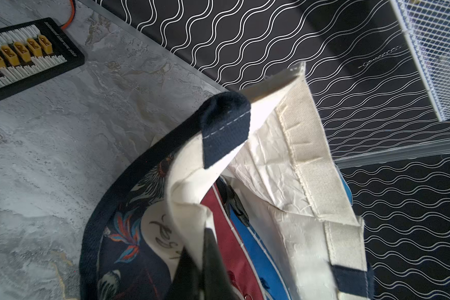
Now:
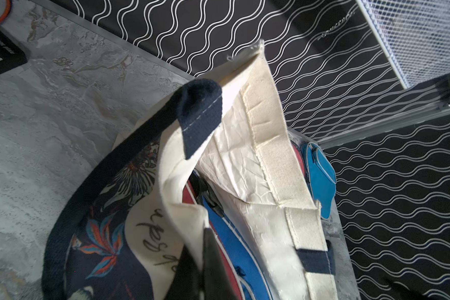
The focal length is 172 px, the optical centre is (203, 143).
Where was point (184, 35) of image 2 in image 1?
[220, 48]
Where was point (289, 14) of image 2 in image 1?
[326, 37]
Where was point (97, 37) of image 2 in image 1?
[141, 43]
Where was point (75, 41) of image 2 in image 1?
[124, 46]
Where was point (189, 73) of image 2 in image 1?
[218, 82]
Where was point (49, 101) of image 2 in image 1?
[100, 101]
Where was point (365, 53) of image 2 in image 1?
[398, 80]
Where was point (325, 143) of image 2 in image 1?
[342, 163]
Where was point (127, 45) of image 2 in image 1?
[165, 53]
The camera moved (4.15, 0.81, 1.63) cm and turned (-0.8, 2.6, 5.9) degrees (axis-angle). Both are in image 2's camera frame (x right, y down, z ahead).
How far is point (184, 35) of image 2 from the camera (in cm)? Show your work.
Same point in image 1: (220, 48)
Lens distortion: small, but non-square pixels can throw off triangulation
Estimated depth ≈ 38.1 cm
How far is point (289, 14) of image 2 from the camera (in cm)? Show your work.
Same point in image 1: (326, 37)
Lens distortion: small, but non-square pixels can throw off triangulation
Estimated depth ≈ 34.8 cm
